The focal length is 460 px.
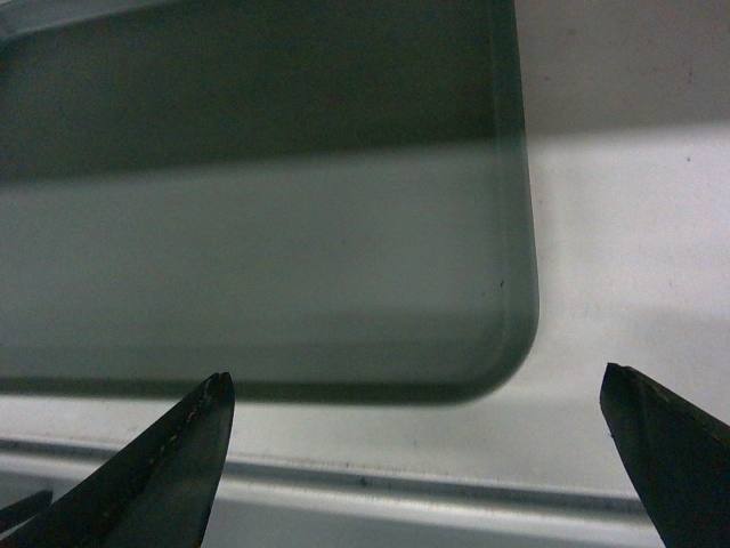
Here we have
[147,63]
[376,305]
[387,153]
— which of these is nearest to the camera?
[376,305]

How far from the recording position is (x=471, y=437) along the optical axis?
15.4cm

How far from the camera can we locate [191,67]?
26.2 cm

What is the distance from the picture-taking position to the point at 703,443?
77 mm

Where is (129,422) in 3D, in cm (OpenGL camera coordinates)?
(-10.1, -5.7, -18.8)

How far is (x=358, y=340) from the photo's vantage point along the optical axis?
0.174m

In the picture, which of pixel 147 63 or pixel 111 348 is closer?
pixel 111 348

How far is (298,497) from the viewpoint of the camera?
0.549 feet

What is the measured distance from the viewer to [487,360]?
0.160m

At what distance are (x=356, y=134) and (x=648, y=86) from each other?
0.409 ft

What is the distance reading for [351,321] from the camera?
177 mm

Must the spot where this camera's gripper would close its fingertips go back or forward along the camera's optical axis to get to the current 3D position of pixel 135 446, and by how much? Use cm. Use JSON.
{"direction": "back", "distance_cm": 2.6}

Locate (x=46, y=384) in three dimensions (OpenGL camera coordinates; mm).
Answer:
(-148, -45, -206)

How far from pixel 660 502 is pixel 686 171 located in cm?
13.6

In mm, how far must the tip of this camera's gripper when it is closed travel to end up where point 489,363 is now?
66

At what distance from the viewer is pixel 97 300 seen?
0.215 metres

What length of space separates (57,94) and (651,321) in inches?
13.75

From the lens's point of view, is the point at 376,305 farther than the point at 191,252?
No

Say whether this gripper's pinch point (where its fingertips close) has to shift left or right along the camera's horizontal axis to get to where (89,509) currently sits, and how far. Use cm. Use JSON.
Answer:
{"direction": "left", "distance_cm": 4.8}

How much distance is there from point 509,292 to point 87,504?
0.450 ft

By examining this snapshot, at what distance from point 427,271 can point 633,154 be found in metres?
0.094

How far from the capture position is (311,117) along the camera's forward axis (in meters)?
0.223

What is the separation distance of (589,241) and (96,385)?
8.34 inches

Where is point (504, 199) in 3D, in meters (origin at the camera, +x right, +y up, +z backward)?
(0.051, 0.033, -0.178)

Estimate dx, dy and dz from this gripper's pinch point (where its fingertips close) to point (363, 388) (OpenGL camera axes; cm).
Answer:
(-1.2, -1.5, -6.7)

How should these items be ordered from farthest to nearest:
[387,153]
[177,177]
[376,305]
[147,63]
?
[147,63], [177,177], [387,153], [376,305]
